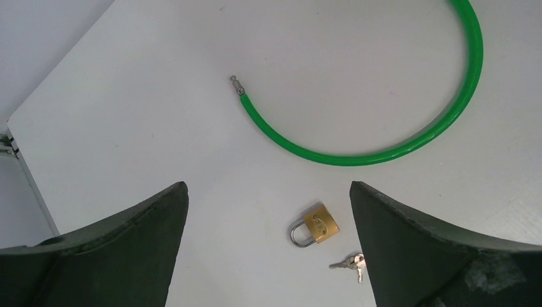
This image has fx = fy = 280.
the padlock at x=321, y=222 L-R distance from jaws (cm; count right as positive) = 6.0
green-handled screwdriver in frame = No
